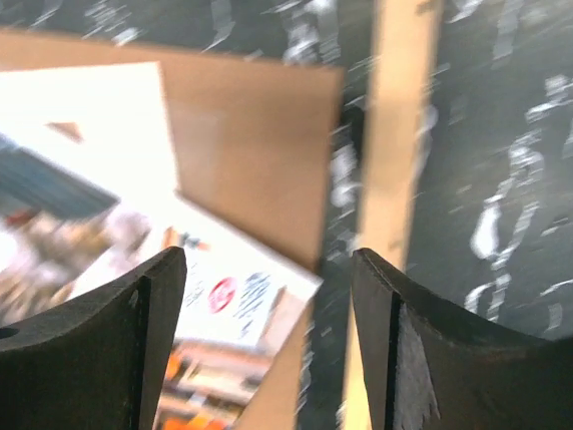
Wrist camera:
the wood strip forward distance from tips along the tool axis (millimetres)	89
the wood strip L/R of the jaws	right
